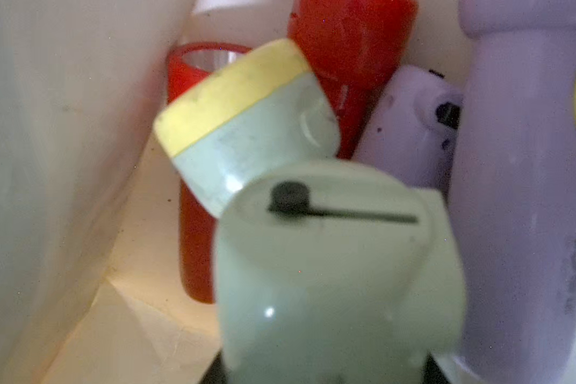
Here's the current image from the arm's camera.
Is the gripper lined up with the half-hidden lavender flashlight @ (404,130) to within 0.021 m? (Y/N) N.
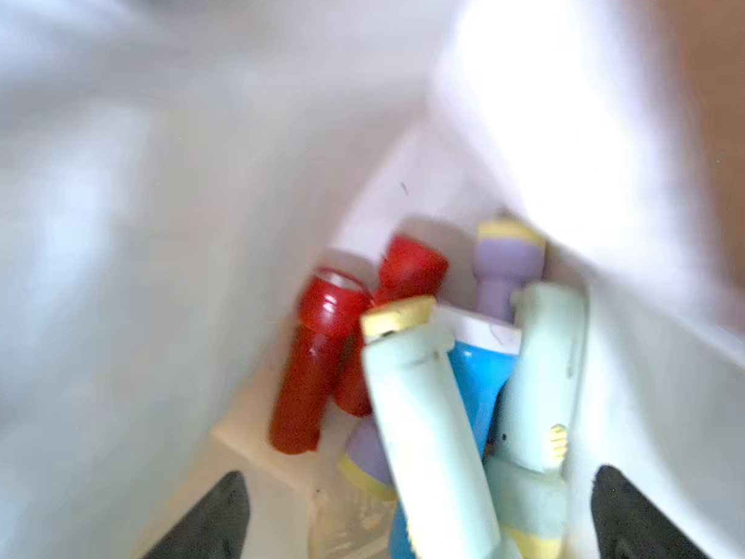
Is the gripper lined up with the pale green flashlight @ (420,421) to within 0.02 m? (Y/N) N.
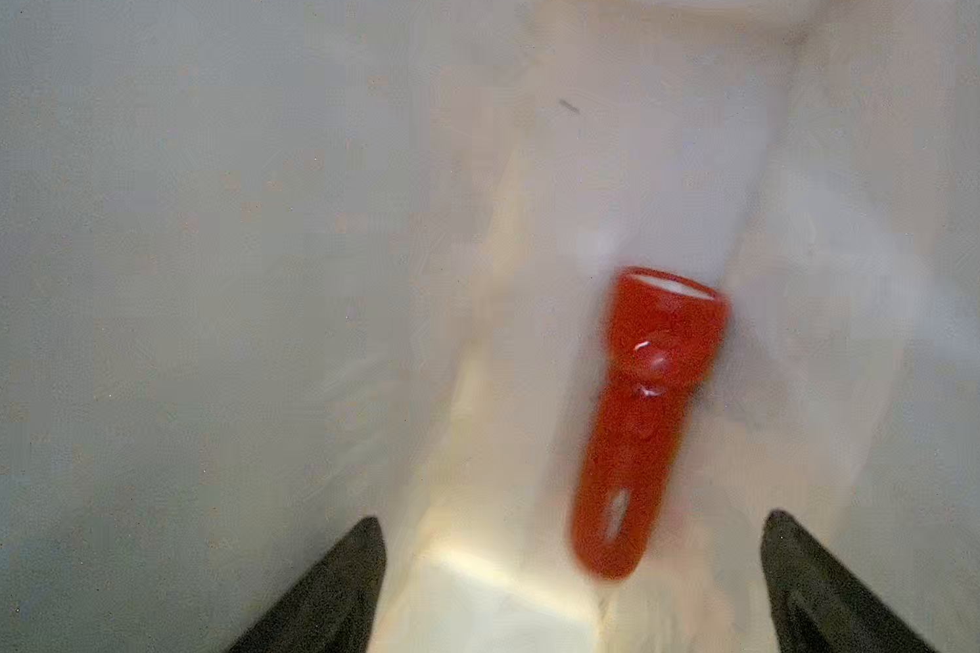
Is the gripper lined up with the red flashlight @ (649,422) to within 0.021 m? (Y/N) N.
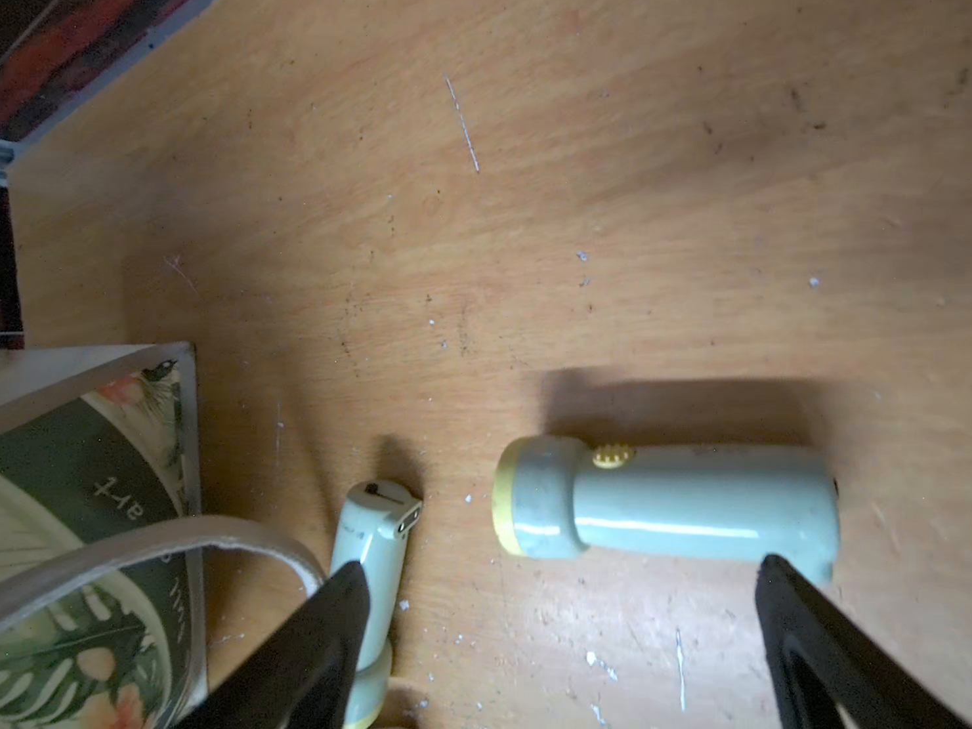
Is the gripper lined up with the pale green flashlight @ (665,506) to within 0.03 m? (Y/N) N.
